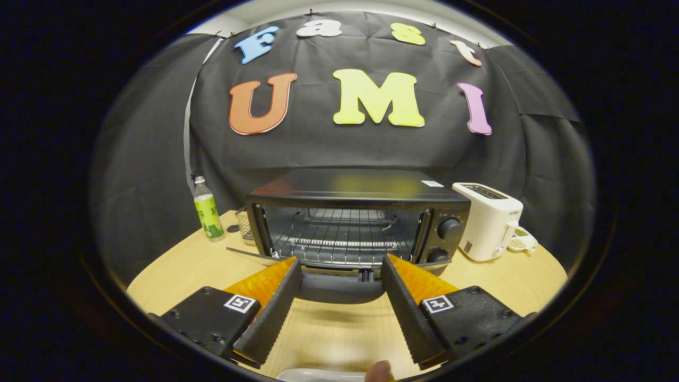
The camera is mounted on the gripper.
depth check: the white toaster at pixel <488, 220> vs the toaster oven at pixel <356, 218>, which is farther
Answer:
The farther one is the toaster oven.
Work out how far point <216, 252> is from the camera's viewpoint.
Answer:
Its depth is about 340 mm.
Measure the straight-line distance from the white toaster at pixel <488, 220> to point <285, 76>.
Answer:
Estimated: 838 mm.
